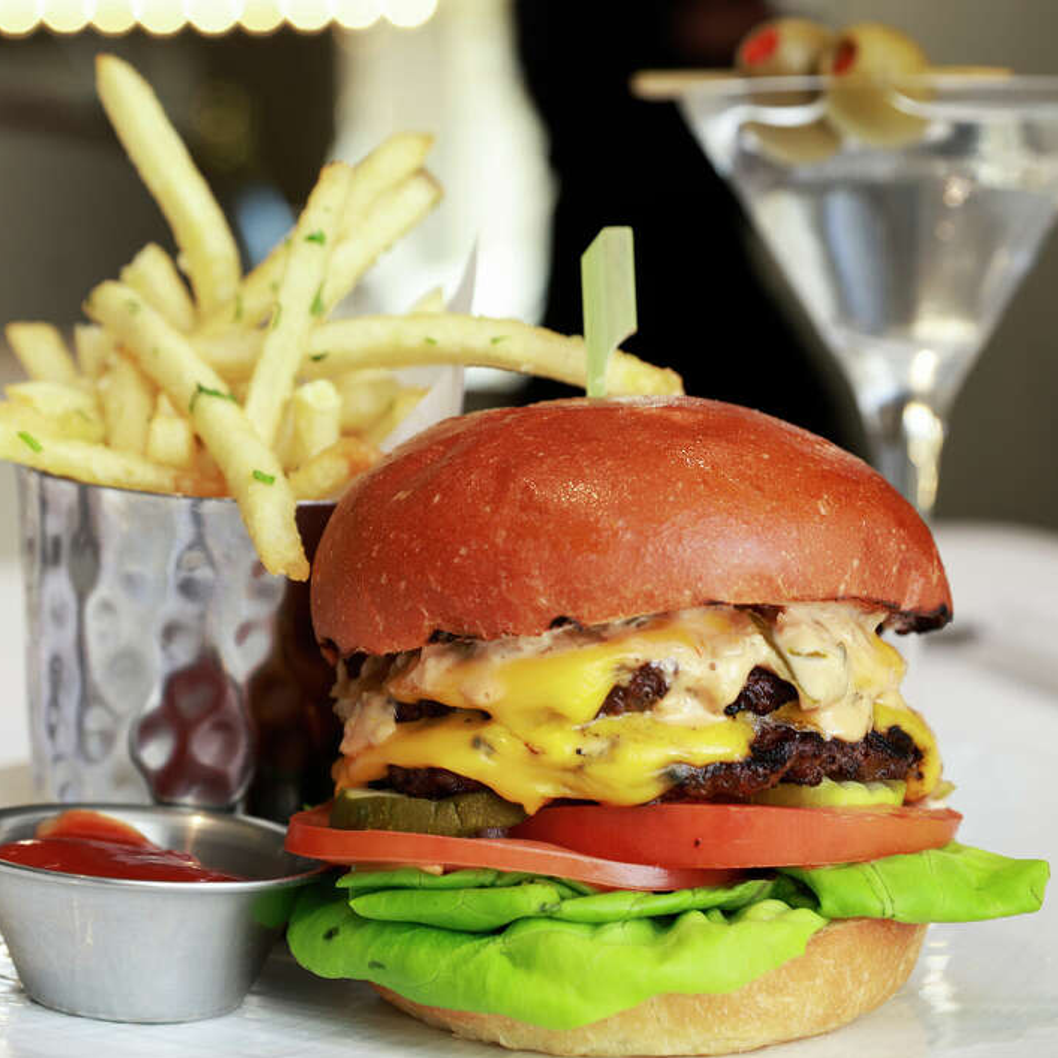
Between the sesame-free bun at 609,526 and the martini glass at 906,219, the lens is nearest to the sesame-free bun.
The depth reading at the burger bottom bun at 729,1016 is 17.9 inches.
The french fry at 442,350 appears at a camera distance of 21.6 inches.
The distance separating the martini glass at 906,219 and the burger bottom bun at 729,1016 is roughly 12.1 inches.
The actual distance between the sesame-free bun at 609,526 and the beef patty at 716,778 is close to 1.9 inches.
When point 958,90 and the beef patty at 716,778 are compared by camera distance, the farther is point 958,90.
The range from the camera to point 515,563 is 18.3 inches.
